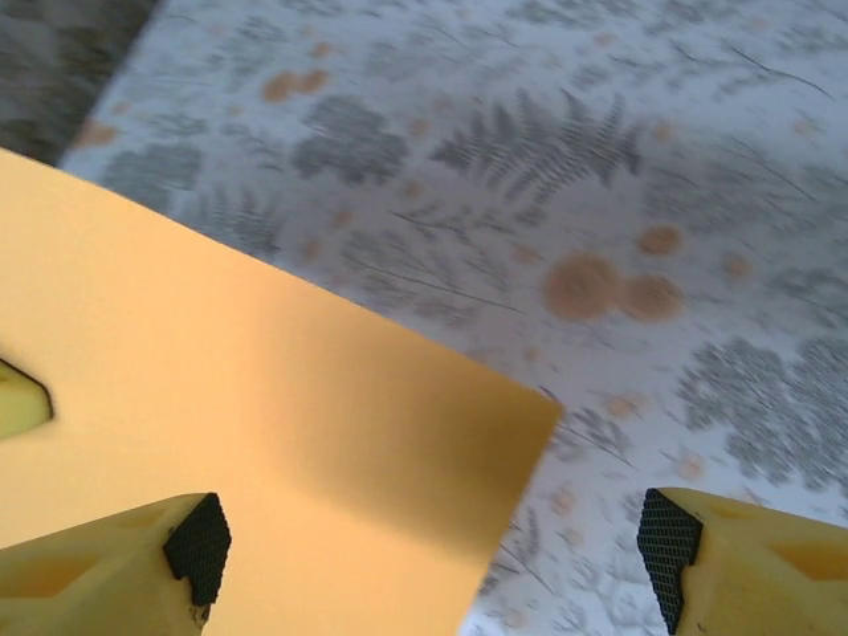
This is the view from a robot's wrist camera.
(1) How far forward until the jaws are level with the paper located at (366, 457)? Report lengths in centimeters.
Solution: 4.3 centimeters
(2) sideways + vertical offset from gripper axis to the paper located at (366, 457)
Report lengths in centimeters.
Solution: left 1.8 centimeters / down 2.3 centimeters
